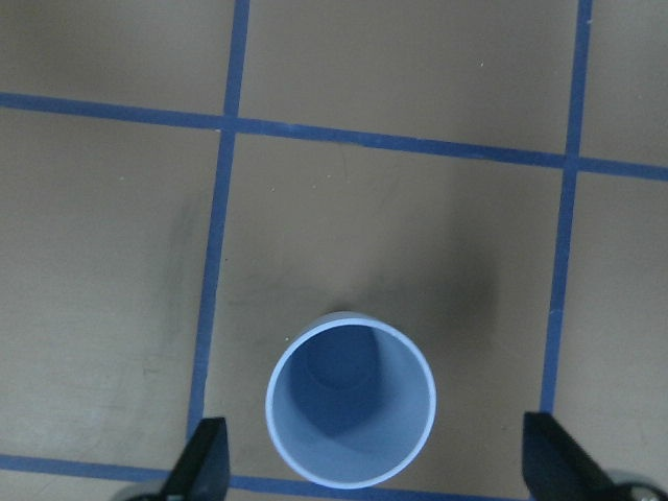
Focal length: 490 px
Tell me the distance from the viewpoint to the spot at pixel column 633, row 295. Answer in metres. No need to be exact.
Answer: 0.34 m
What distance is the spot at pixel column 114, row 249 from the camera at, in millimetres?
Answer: 322 mm
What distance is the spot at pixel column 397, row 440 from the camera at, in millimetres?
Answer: 246 mm
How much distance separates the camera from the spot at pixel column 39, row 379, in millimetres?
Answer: 319 mm
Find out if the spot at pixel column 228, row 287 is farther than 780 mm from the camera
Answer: no
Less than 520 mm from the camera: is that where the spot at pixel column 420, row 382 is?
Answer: yes
